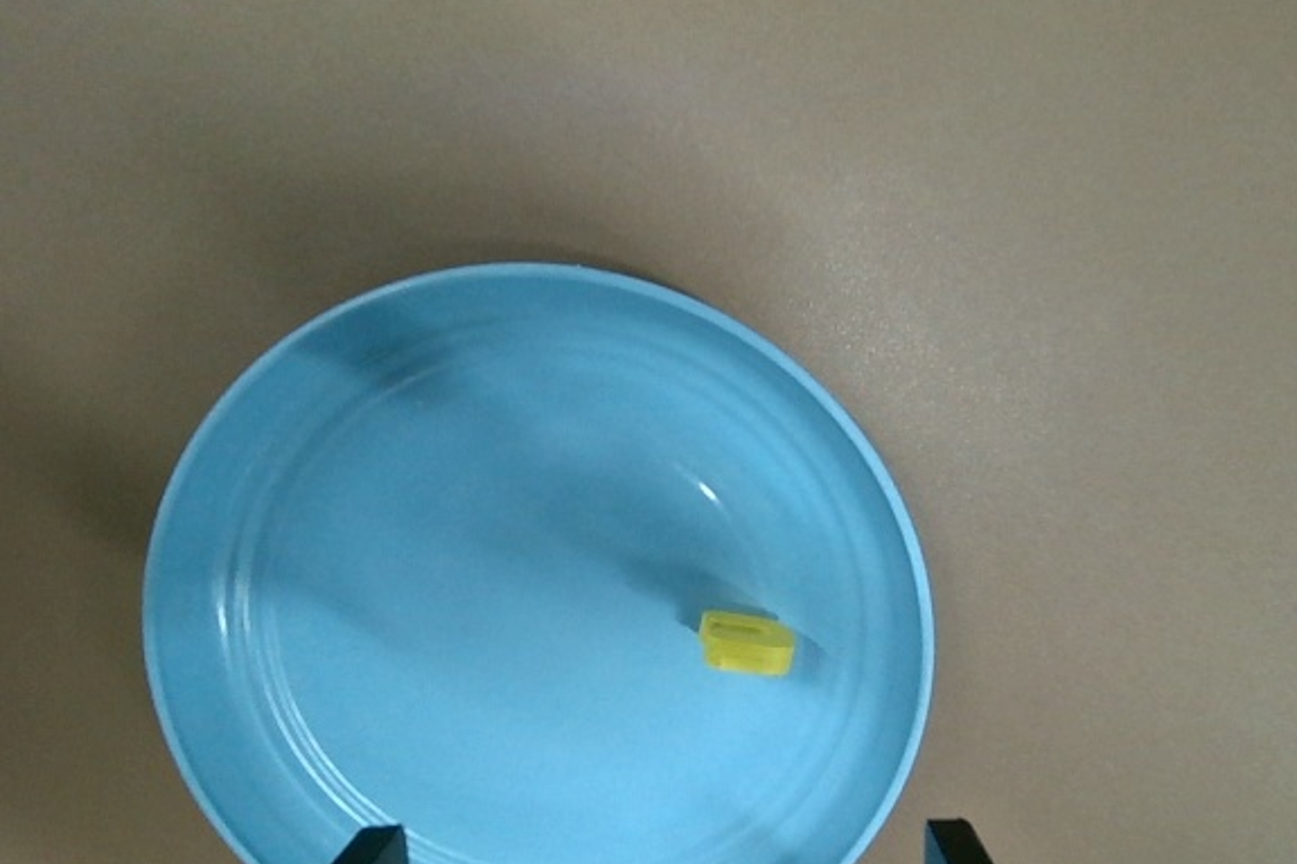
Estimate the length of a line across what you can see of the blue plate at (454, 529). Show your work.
True size ≈ 19.4 cm
Edge pixels: (197, 436), (884, 816)
Size in pixels = √((884 − 197)² + (816 − 436)²) = 785 px
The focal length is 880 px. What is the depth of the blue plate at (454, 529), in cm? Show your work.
Distance = focal length × true size / size in pixels = 880 × 19.4 / 785 = 21.7 cm
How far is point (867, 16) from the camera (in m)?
0.206
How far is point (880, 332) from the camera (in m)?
0.225
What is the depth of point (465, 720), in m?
0.242
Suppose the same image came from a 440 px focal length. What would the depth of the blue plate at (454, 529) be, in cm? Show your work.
Distance = focal length × true size / size in pixels = 440 × 19.4 / 785 = 10.9 cm
